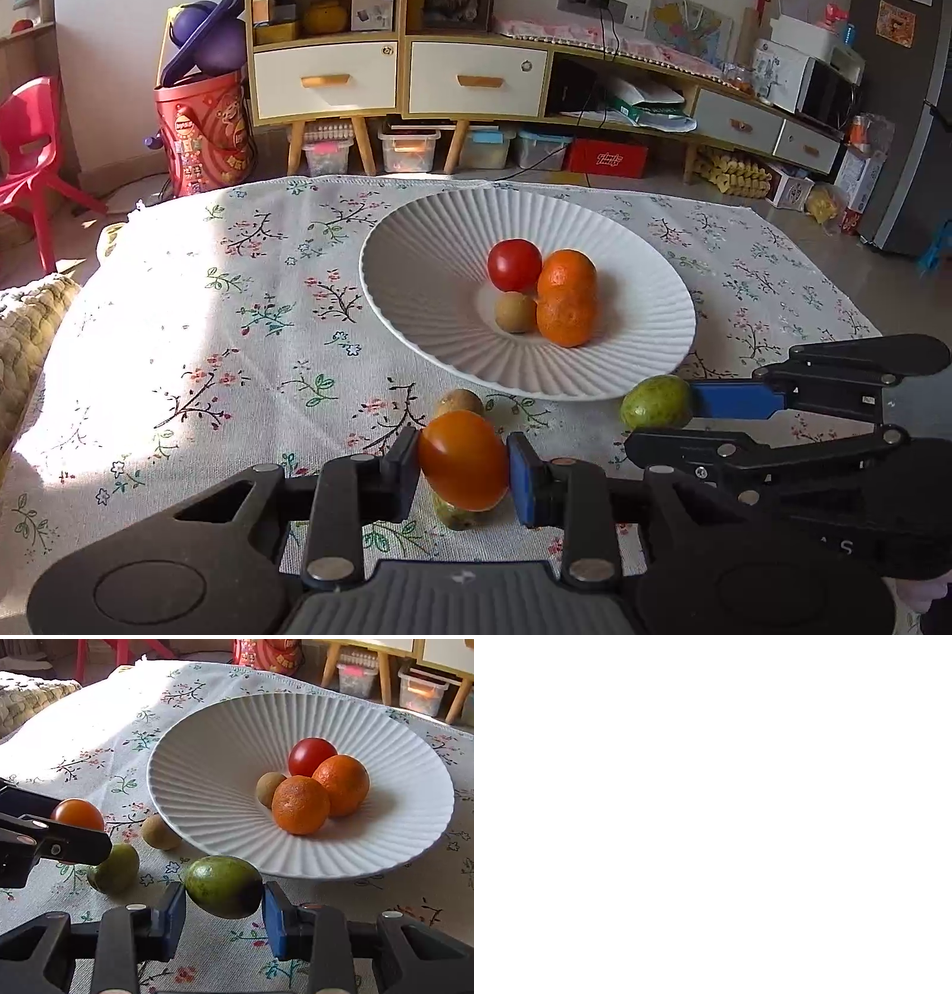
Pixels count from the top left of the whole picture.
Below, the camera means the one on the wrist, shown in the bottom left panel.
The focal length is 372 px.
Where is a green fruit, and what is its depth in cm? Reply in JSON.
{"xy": [224, 885], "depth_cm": 13.1}
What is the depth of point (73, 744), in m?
0.360
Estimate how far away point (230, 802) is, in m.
0.254
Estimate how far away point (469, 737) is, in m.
0.341
